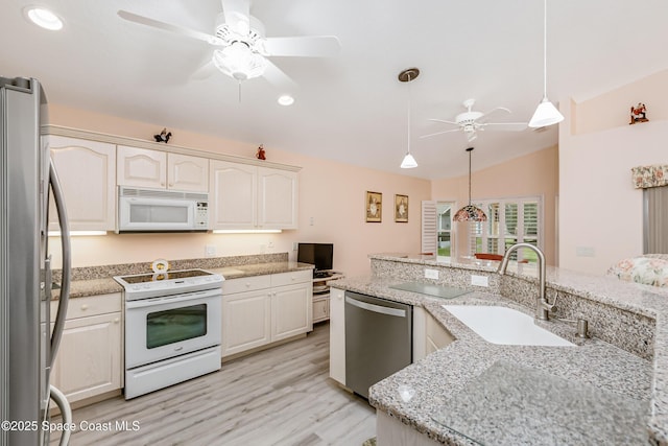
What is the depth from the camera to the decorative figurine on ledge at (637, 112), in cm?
294.8
